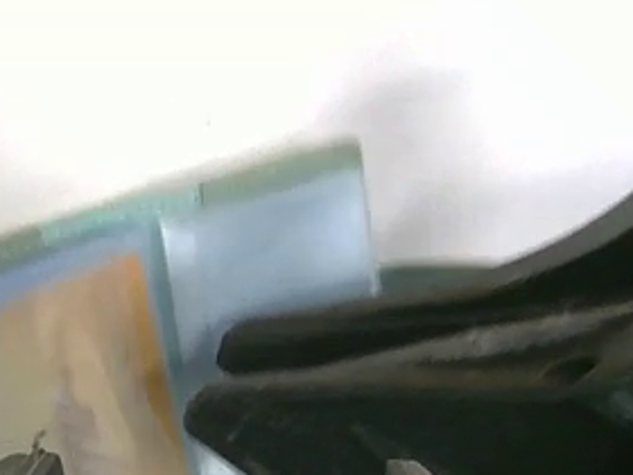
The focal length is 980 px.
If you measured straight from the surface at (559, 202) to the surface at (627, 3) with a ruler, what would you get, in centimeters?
Just about 8.8 cm.
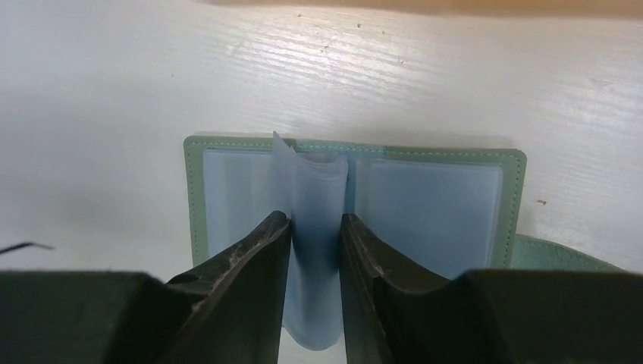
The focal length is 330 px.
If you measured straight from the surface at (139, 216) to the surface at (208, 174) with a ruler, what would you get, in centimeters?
Just about 5.1 cm.
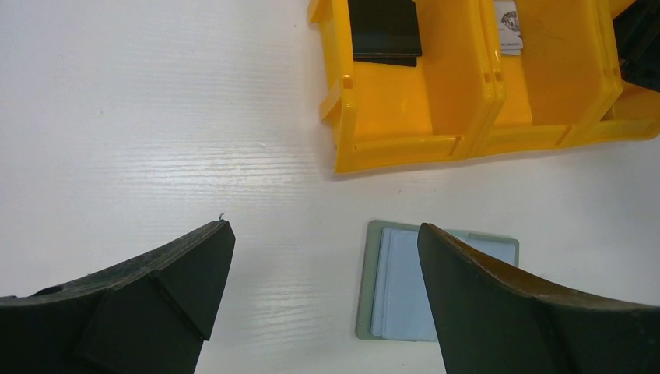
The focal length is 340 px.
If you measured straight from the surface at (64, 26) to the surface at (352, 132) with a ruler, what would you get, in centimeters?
Just about 23.2 cm.
